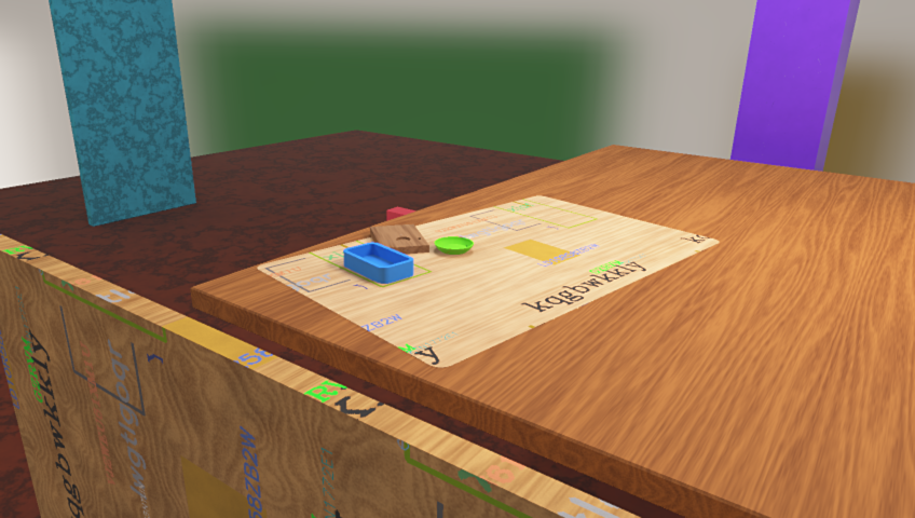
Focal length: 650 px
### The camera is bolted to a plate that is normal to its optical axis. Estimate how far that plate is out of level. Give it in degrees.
about 70 degrees

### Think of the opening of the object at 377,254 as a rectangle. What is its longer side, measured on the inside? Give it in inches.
about 3 inches

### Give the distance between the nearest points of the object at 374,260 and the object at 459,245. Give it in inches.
about 3 inches

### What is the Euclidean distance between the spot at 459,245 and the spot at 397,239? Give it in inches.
about 4 inches

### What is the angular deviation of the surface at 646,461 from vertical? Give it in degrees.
about 89 degrees

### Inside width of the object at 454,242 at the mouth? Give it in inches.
about 2 inches

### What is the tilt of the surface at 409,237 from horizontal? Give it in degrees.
about 4 degrees

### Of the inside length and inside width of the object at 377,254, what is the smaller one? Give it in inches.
about 2 inches

